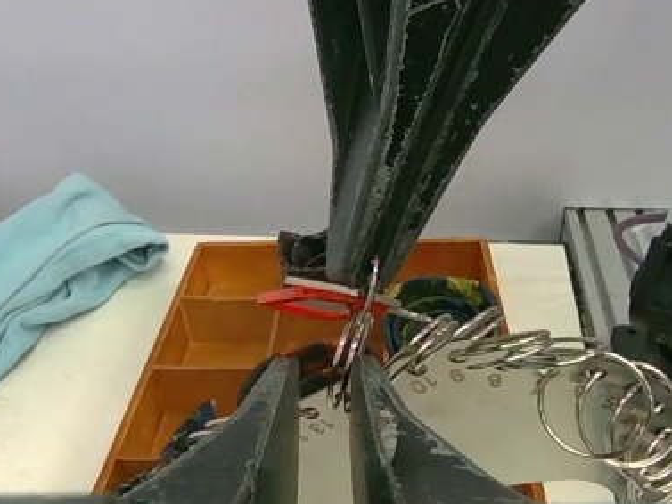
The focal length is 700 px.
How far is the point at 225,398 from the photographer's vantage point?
489 mm

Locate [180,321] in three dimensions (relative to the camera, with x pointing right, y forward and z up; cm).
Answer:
(-12.5, 55.9, -5.6)

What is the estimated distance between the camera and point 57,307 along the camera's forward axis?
60.6 centimetres

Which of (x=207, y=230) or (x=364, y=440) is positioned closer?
(x=364, y=440)

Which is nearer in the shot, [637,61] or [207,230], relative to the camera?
[637,61]

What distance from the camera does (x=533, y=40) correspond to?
0.12 metres

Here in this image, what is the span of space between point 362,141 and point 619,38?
598 mm

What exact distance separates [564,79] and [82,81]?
1.618 feet

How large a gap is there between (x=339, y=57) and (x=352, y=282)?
50 mm

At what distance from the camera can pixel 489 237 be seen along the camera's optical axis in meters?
0.78

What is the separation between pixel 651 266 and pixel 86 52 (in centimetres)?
58.6

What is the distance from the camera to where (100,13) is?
0.70 metres

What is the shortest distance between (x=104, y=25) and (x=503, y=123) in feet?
1.36

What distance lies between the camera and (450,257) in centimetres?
61.1

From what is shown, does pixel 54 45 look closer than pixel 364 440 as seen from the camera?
No

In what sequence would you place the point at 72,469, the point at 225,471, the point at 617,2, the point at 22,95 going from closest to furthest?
the point at 225,471 → the point at 72,469 → the point at 617,2 → the point at 22,95

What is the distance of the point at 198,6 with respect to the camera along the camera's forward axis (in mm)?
685

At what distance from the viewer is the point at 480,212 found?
2.494 ft

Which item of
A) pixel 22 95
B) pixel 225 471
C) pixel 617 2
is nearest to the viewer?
pixel 225 471

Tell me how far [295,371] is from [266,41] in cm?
61.0

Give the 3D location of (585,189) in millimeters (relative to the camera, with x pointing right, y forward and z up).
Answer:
(261, 731, 65)

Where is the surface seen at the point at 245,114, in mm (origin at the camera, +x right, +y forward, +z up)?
(-96, 739, 144)

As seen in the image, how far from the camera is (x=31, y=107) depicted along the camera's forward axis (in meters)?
0.77
